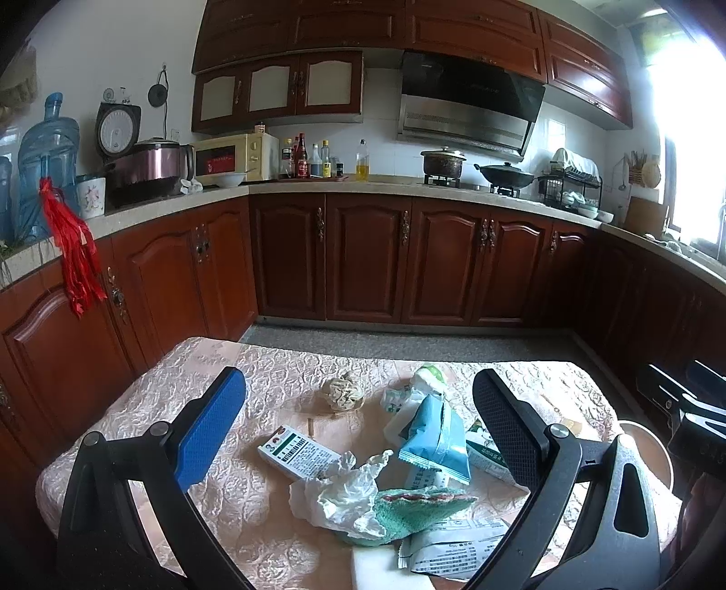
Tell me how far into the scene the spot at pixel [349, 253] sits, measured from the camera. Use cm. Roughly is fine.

137 cm

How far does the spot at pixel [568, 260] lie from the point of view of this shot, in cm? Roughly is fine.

131 cm

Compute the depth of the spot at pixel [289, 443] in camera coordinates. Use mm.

290 mm

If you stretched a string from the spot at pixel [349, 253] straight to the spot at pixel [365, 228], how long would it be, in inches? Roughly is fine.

6 in

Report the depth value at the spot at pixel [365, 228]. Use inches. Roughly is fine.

52 in

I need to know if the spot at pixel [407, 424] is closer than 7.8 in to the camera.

nope

